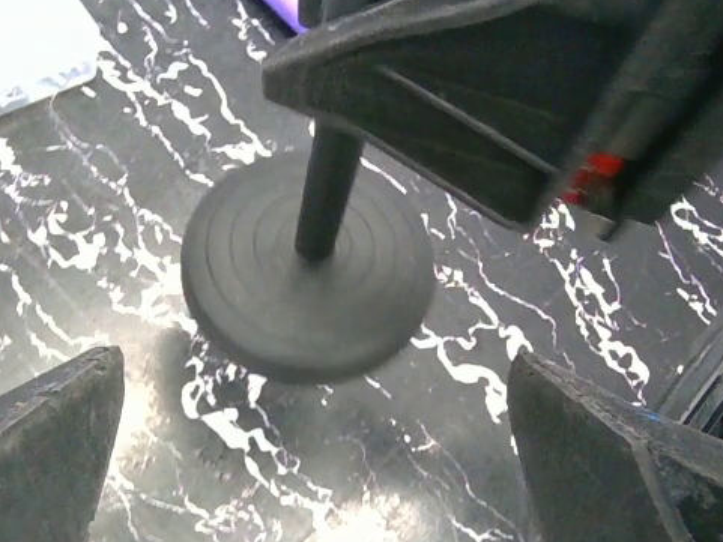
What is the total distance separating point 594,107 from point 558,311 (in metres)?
0.367

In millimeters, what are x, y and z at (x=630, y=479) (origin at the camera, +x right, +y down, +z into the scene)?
(38, 30, 93)

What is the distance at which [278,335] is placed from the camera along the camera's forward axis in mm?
246

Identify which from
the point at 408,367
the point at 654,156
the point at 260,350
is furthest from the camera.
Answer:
the point at 408,367

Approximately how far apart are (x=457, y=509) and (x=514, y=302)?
15.3cm

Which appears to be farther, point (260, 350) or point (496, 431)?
point (496, 431)

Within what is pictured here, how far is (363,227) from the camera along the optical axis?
272 mm

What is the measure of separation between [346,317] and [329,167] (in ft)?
0.219

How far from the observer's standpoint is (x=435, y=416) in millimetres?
421

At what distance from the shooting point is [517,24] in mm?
134

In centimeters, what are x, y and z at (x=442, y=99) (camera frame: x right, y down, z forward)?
(1.9, -4.0, 15.5)

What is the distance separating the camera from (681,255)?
21.55 inches

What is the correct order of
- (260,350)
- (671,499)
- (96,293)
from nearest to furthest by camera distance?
1. (671,499)
2. (260,350)
3. (96,293)

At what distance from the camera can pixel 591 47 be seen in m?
0.132

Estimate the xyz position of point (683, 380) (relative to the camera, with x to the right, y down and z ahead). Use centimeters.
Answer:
(24.2, 8.3, 50.0)

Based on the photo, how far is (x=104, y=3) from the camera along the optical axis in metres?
0.453

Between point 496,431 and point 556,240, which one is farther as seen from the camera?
point 556,240

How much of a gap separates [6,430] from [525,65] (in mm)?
120

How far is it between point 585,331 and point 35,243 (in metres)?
0.380

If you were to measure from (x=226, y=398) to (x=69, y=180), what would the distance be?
0.551 ft

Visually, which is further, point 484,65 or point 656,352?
point 656,352

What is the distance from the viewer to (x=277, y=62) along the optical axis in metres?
0.168

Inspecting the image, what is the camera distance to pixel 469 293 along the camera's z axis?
465 mm
